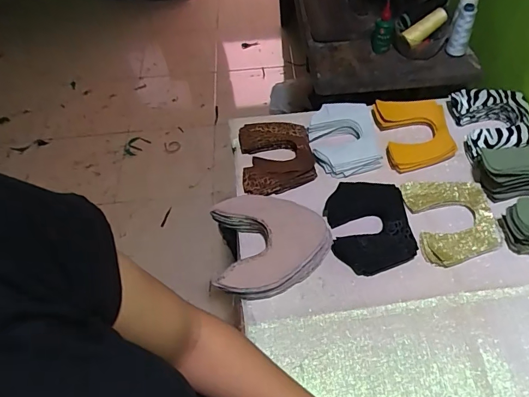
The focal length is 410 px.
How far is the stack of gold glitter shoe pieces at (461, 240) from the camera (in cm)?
67.1
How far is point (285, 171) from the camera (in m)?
0.747
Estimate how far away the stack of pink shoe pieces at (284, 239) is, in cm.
63.9
